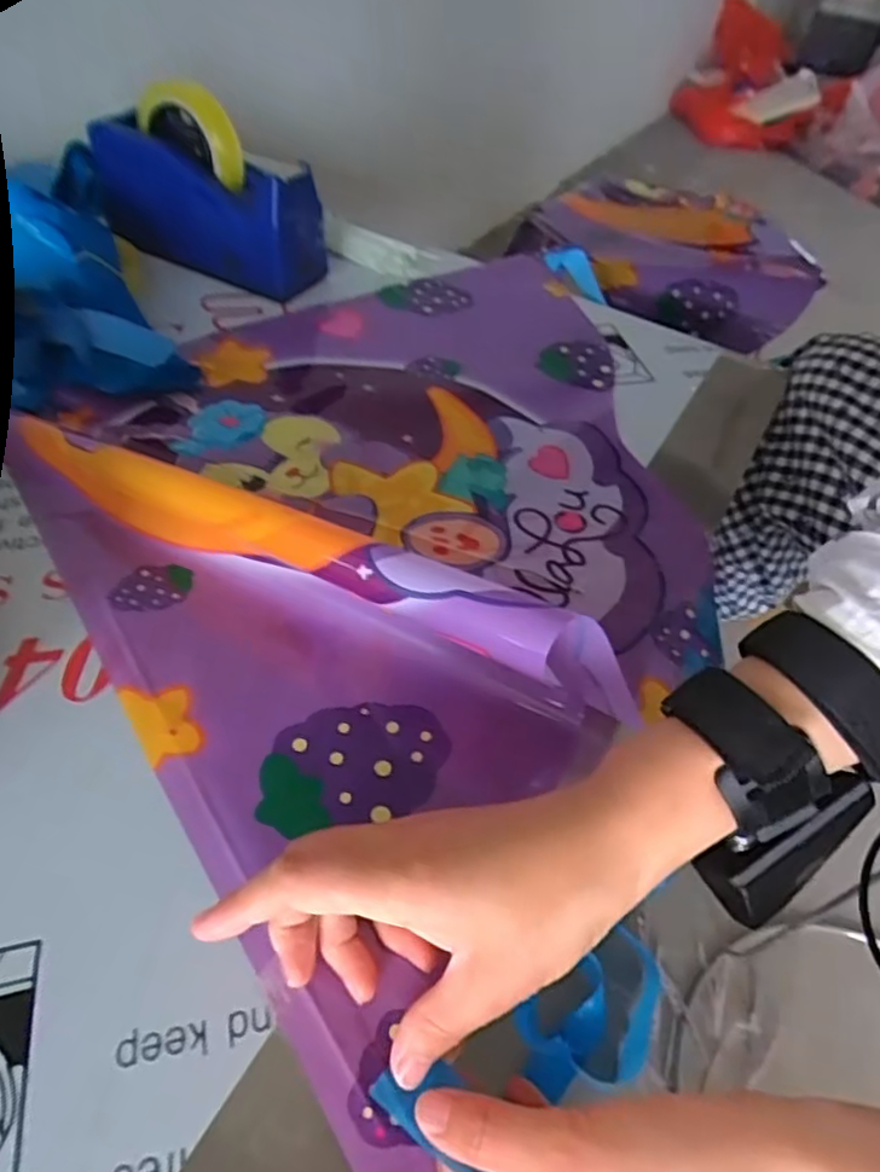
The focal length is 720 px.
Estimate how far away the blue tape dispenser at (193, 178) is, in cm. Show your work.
Opposite edges: (100, 120), (315, 285)
Physical span: about 23.9 cm
Span in the image = sqrt((315 - 100)^2 + (285 - 120)^2) = 271 px
Depth = focal length * physical span / span in the image = 720 * 23.9 / 271 = 63.5 cm
